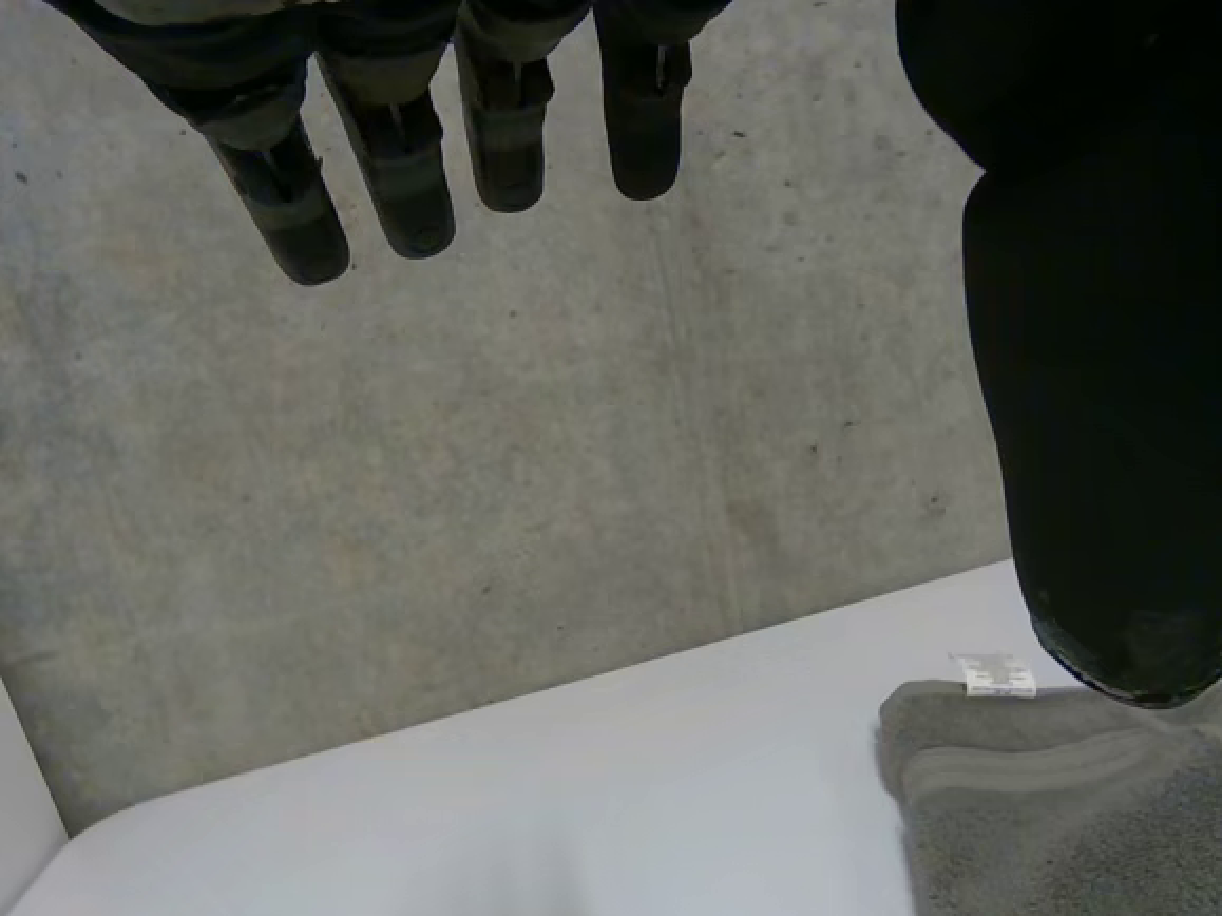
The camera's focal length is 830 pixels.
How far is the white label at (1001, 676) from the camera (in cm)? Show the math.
Actual size ≈ 4.3 cm
Edge pixels: (965, 676), (1033, 676)
Size in pixels = 1033 - 965 = 68 px
Distance = focal length × actual size / size in pixels = 830 × 4.3 / 68 = 52.5 cm
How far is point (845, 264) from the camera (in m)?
0.727
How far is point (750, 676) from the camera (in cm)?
68.2
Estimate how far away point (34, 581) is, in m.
0.624
